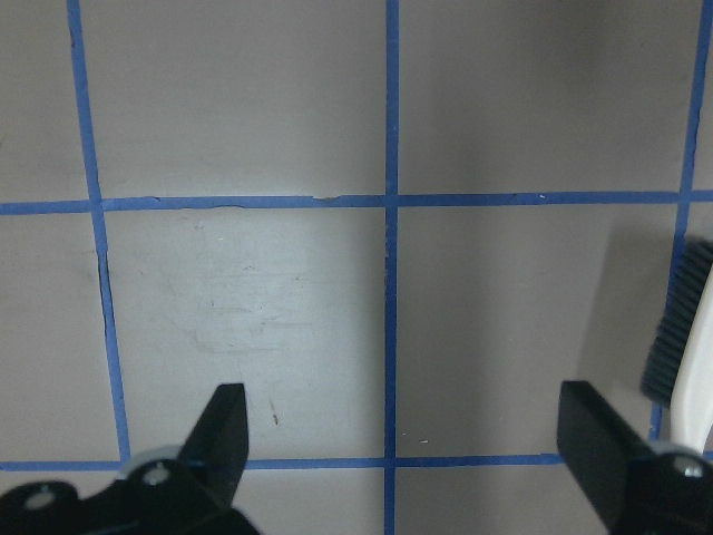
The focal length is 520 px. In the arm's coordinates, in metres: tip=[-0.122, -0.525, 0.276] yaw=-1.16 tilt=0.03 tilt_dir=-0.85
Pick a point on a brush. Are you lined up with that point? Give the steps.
Brush: at (676, 379)
Where the gripper would land: (378, 247)
Error right in the picture ≈ 0.237 m
Error up in the picture ≈ -0.104 m
Picture right, in the arm's axes = (cos(yaw), sin(yaw)) = (cos(-1.16), sin(-1.16)) = (0.399, -0.917)
Picture up, in the arm's axes = (-sin(yaw), cos(yaw)) = (0.917, 0.399)
Move = error right · picture right + error up · picture up = 0.237 · (0.399, -0.917) + (-0.104) · (0.917, 0.399) = (-0.001, -0.259) m
New position = tip + move = (-0.122, -0.525) + (-0.001, -0.259) = (-0.123, -0.784) m
Distance to move = √((-0.001)² + (-0.259)²) = 0.259 m
Lined up (within 0.02 m)? 0.259 ≥ 0.02, so no
